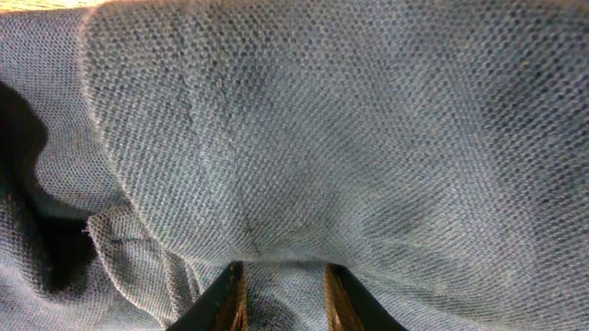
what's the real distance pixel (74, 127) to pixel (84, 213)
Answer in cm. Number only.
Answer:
3.0
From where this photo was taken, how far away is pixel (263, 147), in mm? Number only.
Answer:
71
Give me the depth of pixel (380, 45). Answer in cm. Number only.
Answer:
6.1
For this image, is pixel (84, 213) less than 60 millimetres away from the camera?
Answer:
nope
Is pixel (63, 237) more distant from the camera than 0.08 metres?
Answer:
yep
